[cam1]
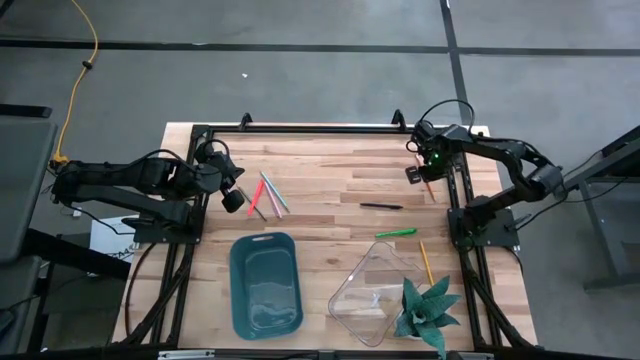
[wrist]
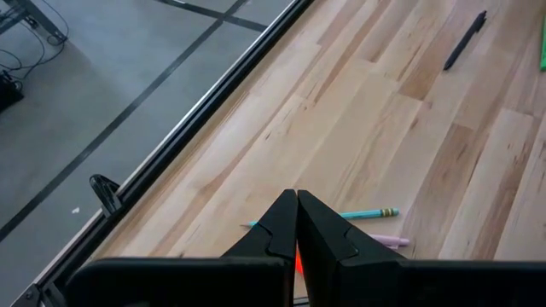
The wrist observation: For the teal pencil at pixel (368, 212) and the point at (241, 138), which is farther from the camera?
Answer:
point at (241, 138)
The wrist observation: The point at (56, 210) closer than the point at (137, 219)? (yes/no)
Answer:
No
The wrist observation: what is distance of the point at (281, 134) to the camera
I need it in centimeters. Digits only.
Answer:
41.2
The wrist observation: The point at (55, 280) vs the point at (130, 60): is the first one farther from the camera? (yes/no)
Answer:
No
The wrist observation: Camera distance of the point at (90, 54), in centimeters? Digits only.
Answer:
234.9
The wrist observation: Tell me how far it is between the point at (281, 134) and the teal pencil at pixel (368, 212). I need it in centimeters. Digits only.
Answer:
16.6
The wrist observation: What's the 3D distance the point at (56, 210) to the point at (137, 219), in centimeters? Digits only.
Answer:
161.9
